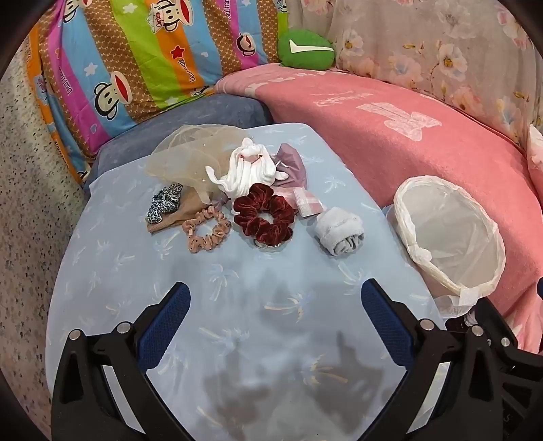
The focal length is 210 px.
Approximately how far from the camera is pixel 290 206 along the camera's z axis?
11.17 inches

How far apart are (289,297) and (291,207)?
12.1cm

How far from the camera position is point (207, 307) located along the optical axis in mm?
225

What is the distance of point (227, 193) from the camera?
0.280m

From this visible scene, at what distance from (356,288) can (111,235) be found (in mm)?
429

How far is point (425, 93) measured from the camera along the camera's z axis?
68.2 cm

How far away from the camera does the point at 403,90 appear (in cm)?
69.3

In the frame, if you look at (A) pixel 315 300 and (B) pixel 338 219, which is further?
(B) pixel 338 219

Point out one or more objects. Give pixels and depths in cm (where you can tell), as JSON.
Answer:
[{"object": "pink blanket", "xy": [407, 136], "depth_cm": 38.7}, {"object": "white bag liner", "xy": [451, 234], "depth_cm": 34.5}, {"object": "striped monkey-print quilt", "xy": [129, 61]}, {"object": "rolled grey-white sock", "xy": [339, 231], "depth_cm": 23.7}, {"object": "green cushion", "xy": [305, 49], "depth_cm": 90.6}, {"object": "small pink packet", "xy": [308, 201], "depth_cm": 28.4}]

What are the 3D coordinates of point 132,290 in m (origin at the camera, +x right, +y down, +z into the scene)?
(-0.209, 0.099, 0.240)

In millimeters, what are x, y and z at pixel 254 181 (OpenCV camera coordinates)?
(-32, -57, 295)

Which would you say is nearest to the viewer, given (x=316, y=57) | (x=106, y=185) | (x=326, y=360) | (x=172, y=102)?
(x=326, y=360)

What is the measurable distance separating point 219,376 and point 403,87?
1223 mm

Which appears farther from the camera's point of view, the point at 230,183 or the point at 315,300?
the point at 230,183

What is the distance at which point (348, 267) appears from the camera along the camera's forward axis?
0.809 ft

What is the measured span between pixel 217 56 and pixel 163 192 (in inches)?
36.35

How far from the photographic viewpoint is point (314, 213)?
28.6cm

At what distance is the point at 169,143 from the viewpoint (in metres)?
0.279
